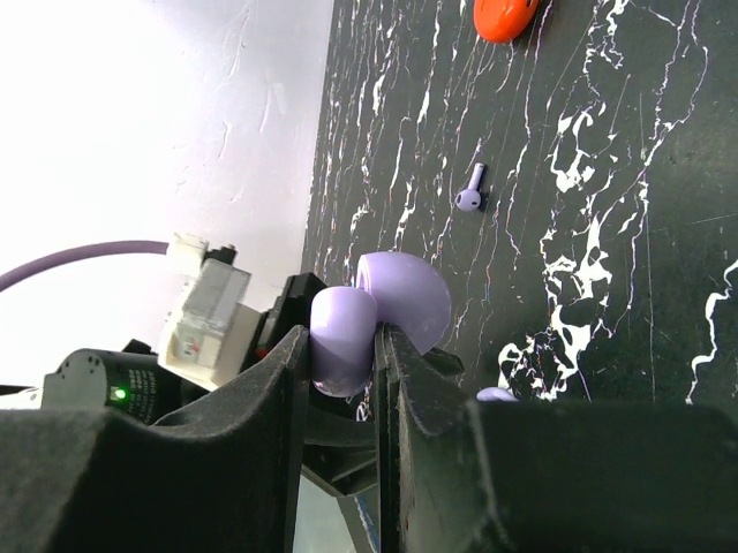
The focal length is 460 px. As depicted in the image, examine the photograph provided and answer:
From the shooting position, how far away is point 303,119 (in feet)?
2.461

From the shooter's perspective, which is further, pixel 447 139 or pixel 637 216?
pixel 447 139

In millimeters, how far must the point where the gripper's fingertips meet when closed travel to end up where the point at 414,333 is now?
23

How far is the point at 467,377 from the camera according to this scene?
12.35 inches

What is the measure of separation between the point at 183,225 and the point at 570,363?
68.5 centimetres

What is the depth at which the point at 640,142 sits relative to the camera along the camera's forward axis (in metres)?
0.196

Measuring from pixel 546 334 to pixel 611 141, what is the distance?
0.336ft

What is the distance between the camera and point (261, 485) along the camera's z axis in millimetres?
70

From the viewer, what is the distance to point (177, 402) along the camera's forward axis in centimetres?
27.2

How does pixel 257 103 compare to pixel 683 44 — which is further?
pixel 257 103

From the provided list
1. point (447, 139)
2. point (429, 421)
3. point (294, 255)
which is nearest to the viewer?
point (429, 421)

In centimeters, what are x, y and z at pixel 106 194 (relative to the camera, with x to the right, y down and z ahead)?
(-41.3, -13.6, 70.5)

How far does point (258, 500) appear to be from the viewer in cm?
6.8

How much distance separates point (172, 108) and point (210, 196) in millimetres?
143

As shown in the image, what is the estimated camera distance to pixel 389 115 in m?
0.464

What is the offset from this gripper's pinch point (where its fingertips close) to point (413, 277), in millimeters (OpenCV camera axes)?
(22, -18, 0)

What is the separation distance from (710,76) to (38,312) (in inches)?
35.10

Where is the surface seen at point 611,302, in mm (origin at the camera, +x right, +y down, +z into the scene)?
(111, 10, 207)

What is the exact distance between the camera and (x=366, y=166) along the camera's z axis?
1.707ft

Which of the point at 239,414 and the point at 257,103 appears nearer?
the point at 239,414

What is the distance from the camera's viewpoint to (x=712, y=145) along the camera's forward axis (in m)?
0.169

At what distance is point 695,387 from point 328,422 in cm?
16.9

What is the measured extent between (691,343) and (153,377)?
26.8 centimetres

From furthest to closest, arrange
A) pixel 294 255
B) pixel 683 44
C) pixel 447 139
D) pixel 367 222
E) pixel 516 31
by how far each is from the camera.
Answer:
pixel 294 255 > pixel 367 222 > pixel 447 139 > pixel 516 31 > pixel 683 44

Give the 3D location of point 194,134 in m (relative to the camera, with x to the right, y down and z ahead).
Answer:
(-0.277, -0.231, 0.712)

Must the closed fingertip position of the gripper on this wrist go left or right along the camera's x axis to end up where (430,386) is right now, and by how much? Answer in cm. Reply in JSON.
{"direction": "right", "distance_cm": 2.0}

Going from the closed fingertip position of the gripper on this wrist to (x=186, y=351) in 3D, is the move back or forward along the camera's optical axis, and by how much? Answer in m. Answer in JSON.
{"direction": "forward", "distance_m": 0.067}
